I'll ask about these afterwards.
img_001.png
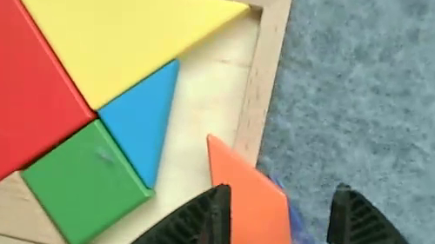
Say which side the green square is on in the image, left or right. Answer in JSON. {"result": "left"}
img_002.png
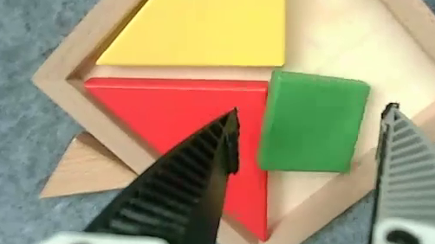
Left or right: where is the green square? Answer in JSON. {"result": "right"}
